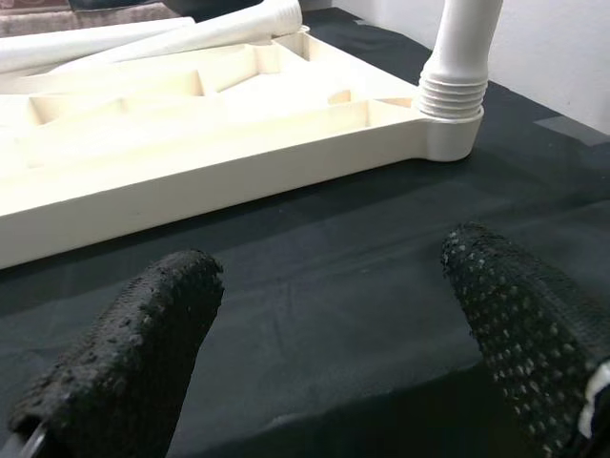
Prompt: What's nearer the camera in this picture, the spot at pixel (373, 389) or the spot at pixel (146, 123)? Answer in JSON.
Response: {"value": "spot at pixel (373, 389)"}

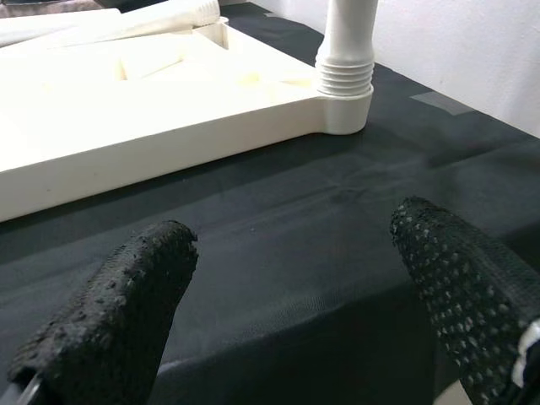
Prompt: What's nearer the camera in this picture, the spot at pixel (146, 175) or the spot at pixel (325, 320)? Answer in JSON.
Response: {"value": "spot at pixel (325, 320)"}

